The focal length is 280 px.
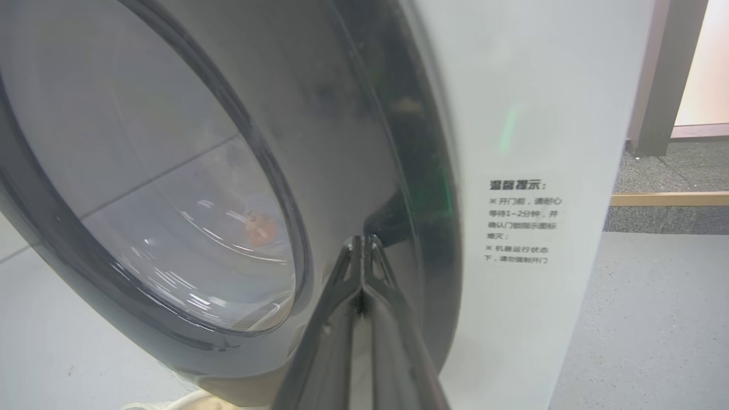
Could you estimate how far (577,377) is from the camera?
46.3 cm

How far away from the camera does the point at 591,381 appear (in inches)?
17.83

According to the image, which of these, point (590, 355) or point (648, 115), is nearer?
point (590, 355)

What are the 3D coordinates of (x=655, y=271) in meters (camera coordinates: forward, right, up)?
(0.596, 0.666, -0.150)

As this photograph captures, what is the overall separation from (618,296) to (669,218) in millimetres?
282

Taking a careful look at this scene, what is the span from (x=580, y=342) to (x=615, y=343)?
0.194 feet

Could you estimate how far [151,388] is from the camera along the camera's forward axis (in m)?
0.640

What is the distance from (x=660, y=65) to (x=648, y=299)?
23.96 inches

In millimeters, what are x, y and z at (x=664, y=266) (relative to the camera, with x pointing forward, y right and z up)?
(597, 689, -140)

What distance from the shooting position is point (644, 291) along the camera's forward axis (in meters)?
0.563

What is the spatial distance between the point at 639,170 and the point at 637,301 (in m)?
0.393

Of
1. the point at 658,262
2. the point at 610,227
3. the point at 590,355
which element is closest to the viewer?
the point at 590,355

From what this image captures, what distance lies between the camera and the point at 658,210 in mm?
651

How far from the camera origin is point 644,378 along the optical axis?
17.05 inches

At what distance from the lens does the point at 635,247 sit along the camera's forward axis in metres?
0.664

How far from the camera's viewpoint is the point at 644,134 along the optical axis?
2.519 feet

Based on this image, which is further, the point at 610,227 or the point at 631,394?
the point at 610,227
